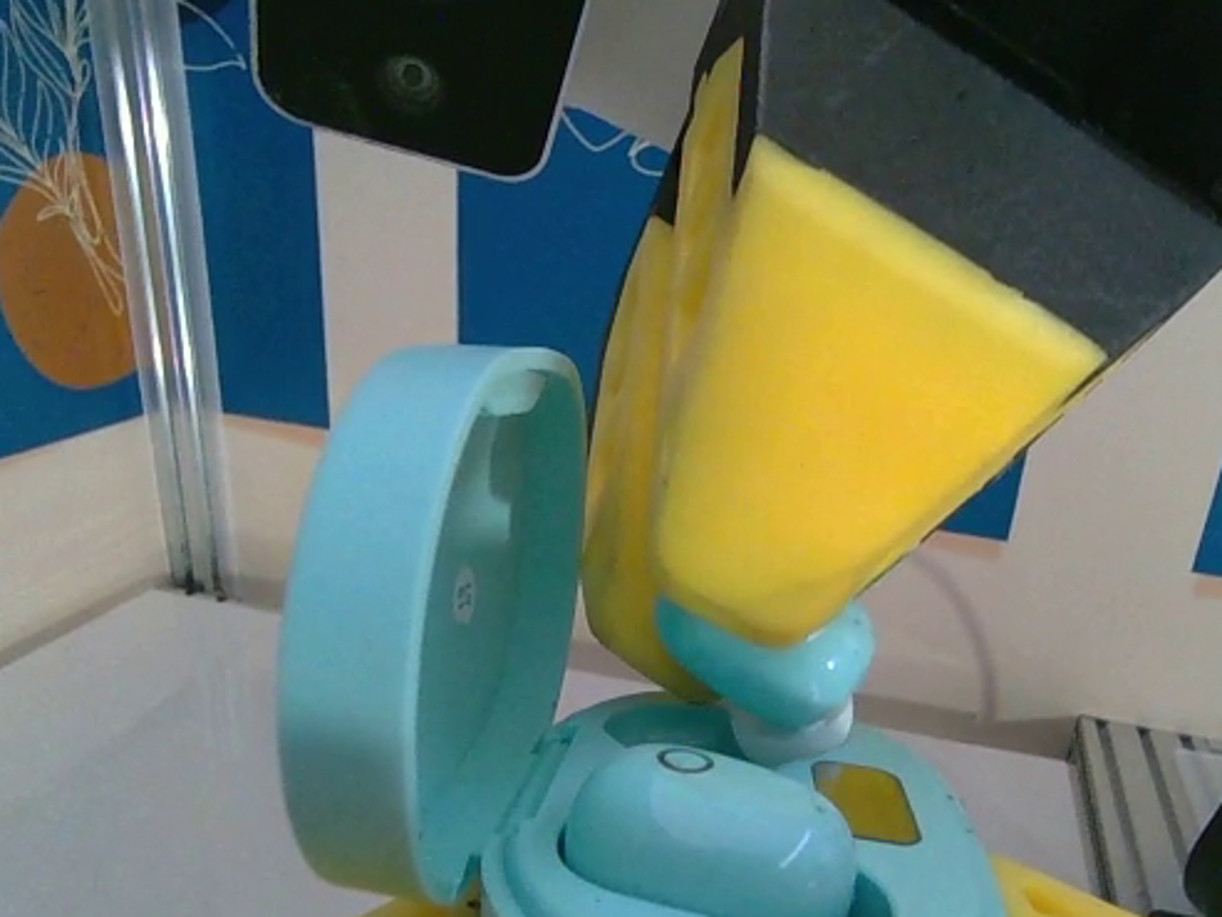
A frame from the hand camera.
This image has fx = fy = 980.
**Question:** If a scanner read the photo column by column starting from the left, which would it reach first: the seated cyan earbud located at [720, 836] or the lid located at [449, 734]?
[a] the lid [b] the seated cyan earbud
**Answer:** a

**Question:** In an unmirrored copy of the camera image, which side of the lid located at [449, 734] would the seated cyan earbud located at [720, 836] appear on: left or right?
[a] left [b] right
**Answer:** b

